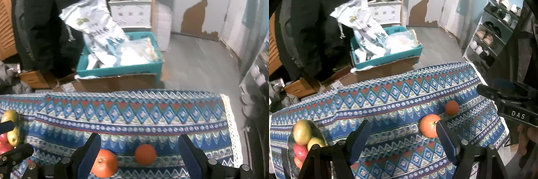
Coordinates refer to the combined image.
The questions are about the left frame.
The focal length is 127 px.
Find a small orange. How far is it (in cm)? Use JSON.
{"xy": [145, 154], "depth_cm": 24.5}
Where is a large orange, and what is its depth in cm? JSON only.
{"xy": [105, 163], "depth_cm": 22.4}
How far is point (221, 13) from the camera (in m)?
1.012
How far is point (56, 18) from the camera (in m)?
0.403
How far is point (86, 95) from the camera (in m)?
0.346
